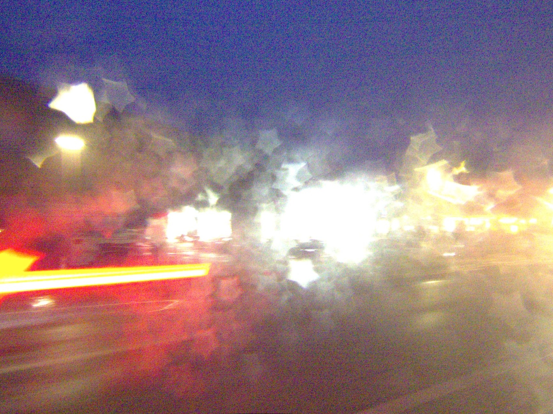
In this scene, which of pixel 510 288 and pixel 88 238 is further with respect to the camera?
pixel 510 288

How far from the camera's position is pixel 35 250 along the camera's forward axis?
8.94ft

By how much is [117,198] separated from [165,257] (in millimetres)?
625

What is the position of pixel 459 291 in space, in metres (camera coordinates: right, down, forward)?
(3.41, 1.52, 6.49)

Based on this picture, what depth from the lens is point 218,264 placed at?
9.76ft

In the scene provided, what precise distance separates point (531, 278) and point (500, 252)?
4.30 metres

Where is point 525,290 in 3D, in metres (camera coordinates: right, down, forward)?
(4.73, 1.53, 6.67)

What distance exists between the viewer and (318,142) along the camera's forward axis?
8.73 m

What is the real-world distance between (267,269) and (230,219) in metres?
47.9

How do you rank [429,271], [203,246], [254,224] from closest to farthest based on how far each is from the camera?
1. [203,246]
2. [429,271]
3. [254,224]

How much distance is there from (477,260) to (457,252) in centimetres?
117

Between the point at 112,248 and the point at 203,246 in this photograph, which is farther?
the point at 203,246

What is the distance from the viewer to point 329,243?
8.53 meters

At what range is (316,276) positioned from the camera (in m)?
7.04

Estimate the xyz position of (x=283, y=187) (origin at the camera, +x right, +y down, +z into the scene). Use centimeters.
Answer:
(64, -183, 3242)

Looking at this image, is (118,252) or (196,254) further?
(196,254)

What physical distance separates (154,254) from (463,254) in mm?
10665

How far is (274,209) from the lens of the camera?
3292 cm

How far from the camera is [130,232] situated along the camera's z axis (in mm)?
2769

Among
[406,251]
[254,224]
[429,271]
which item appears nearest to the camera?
[429,271]

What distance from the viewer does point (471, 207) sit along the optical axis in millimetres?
50291

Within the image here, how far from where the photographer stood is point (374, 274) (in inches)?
300

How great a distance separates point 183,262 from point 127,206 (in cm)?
64
